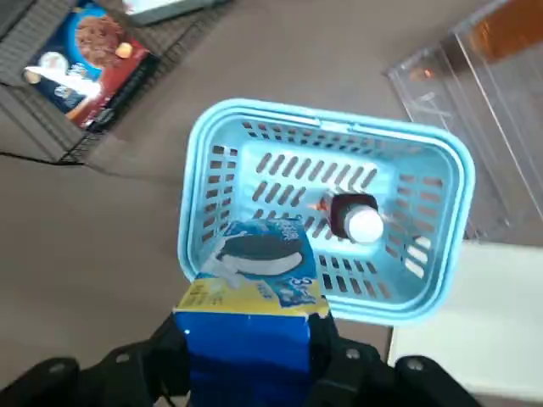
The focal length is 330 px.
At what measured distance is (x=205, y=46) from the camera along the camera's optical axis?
52.5cm

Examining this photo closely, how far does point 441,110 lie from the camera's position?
521 mm

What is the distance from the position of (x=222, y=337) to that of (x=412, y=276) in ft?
1.22

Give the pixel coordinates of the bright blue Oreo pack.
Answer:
(254, 297)

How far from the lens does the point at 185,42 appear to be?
1.719 ft

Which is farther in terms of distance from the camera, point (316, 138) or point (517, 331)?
point (517, 331)

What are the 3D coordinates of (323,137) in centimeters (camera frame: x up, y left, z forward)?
(8.9, -6.4, 42.3)

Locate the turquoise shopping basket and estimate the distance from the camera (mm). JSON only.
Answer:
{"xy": [202, 153], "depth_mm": 380}

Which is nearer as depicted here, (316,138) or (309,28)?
(316,138)

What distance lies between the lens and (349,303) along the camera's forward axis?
15.75 inches

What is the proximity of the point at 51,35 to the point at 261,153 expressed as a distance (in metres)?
0.35

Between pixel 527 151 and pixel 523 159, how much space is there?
1.4 cm

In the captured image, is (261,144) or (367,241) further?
(261,144)

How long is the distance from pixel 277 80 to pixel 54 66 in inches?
13.08

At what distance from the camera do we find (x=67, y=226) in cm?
57.6

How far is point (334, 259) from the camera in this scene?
529mm

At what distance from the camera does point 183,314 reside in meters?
0.12

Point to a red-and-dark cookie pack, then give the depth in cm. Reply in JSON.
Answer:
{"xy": [85, 72], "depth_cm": 47.7}

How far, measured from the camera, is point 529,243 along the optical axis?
541 mm

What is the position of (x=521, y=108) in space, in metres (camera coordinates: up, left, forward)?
(0.156, -0.391, 0.514)
